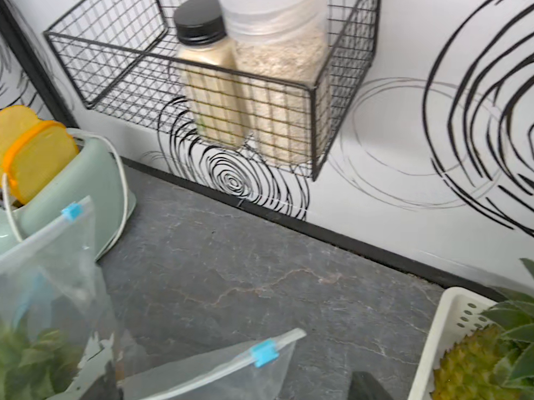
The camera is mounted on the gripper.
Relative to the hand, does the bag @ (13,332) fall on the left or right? Left.
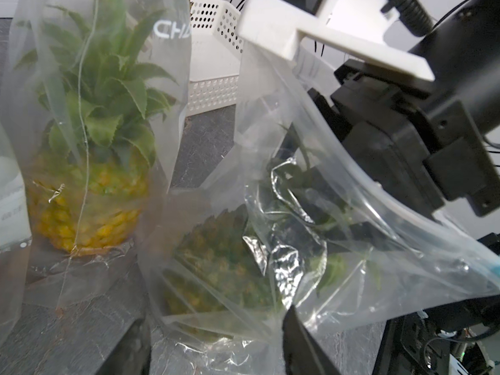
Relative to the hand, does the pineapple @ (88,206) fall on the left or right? Left.
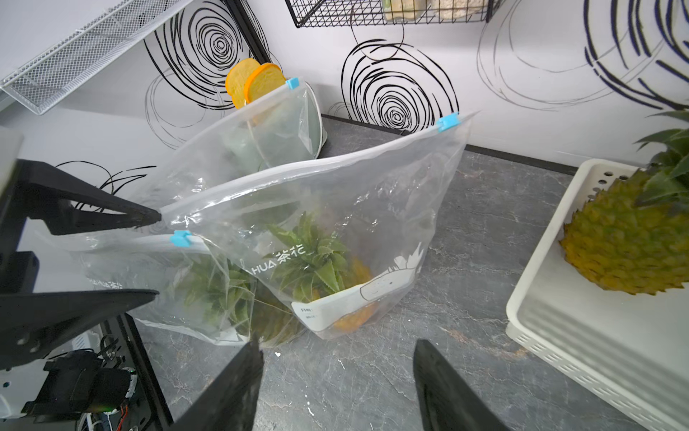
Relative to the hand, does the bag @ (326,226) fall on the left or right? Left.
